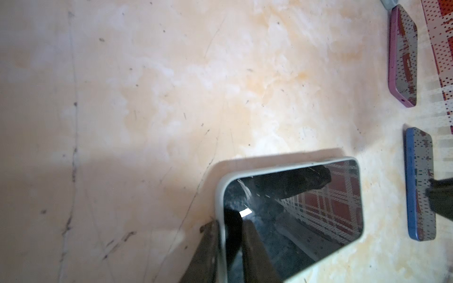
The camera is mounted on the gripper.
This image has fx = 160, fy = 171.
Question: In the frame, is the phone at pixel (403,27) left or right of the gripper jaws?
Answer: right

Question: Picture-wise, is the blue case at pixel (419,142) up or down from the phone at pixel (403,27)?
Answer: down

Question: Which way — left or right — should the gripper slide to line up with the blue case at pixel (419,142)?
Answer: right

